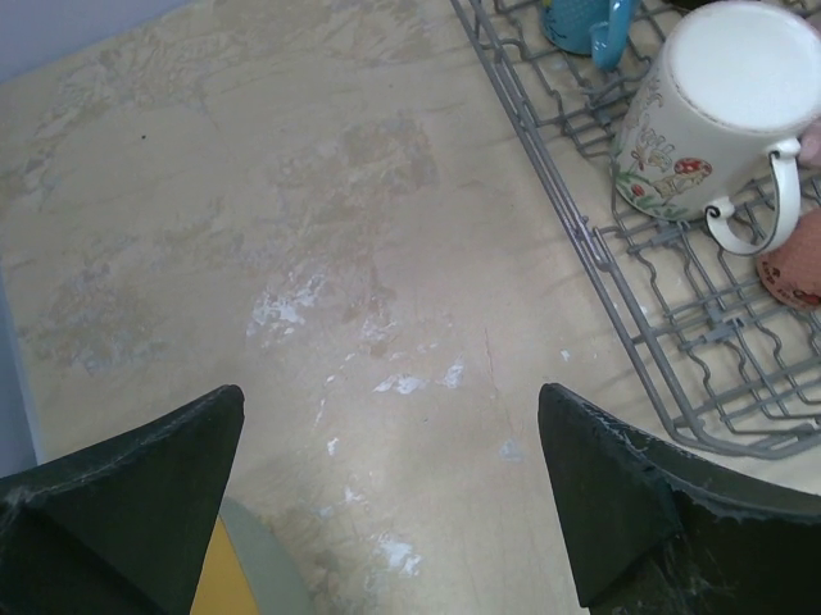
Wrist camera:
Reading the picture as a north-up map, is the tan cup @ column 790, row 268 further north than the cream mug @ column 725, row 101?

No.

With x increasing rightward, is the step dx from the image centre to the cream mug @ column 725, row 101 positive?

Yes.

